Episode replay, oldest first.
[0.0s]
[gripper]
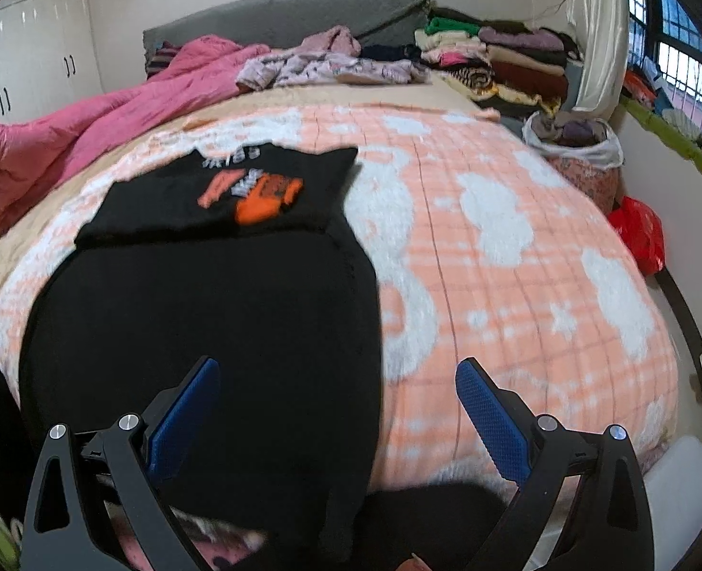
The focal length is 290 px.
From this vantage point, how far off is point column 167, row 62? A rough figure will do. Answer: 126 cm
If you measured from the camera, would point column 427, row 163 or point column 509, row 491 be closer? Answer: point column 509, row 491
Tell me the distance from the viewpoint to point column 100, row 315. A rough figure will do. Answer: 21 cm
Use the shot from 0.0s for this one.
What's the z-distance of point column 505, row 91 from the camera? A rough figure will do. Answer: 117 cm
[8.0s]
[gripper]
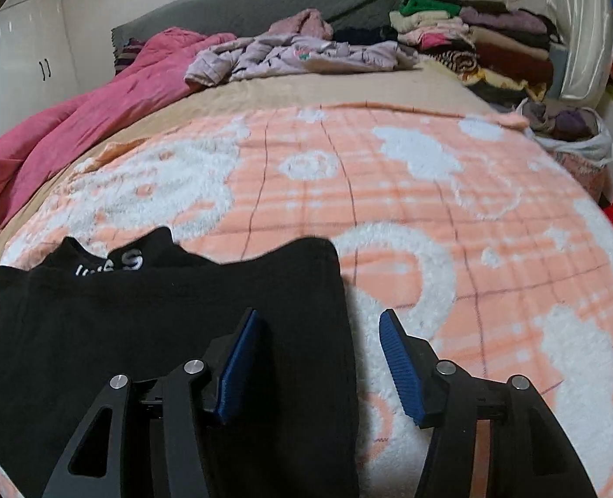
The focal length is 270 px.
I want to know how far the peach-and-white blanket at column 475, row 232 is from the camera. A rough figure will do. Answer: 18 cm
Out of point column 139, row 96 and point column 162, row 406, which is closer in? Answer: point column 162, row 406
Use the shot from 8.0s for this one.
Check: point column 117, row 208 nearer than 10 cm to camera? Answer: no
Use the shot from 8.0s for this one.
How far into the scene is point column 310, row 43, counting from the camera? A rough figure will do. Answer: 68 cm
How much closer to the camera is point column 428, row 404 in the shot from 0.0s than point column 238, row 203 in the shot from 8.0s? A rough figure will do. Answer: 5 cm
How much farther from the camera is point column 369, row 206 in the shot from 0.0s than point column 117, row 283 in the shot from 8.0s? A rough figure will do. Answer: 15 cm
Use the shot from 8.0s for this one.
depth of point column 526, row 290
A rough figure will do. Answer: 14 cm
